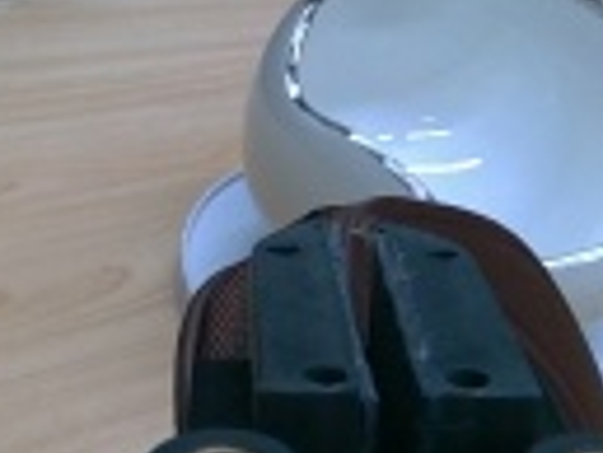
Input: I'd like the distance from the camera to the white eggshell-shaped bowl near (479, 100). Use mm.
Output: 360 mm
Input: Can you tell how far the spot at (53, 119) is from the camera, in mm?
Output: 423 mm
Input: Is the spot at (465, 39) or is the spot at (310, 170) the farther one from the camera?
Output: The spot at (465, 39)
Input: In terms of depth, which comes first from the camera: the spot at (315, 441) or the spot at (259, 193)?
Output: The spot at (315, 441)
